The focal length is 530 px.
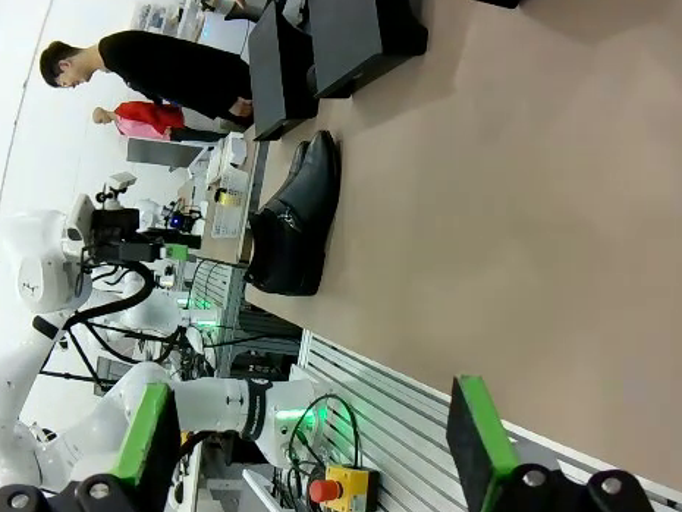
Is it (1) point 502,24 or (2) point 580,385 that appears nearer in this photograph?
(2) point 580,385

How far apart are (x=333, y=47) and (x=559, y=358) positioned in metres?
0.54

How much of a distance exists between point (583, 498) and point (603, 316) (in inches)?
10.60

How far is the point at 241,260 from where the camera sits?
79.33 inches

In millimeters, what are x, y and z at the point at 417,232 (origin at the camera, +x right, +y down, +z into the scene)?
(86, -26, 594)

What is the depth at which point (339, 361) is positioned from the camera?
1023 millimetres

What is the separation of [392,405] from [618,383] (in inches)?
21.37

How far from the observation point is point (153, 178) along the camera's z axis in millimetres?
4649

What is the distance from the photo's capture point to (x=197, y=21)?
4395mm

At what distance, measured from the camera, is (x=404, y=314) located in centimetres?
59.2

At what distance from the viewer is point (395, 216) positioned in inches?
25.41

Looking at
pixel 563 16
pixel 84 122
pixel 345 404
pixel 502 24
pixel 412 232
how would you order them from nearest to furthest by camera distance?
pixel 563 16, pixel 502 24, pixel 412 232, pixel 345 404, pixel 84 122

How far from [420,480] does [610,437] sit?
18.21 inches

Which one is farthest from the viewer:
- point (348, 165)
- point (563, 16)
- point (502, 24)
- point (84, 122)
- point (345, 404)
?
point (84, 122)

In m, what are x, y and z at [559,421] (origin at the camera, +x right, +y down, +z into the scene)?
(0.164, 0.122, 0.361)

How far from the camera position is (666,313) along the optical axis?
0.29 m

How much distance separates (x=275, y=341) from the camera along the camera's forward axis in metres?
2.20

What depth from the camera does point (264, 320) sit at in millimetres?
2250

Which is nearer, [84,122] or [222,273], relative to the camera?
[222,273]

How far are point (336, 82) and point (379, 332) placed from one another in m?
0.35

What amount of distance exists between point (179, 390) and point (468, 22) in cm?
82.2

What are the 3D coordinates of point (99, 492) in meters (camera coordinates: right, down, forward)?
(-0.055, 0.056, 0.107)

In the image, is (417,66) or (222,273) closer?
(417,66)
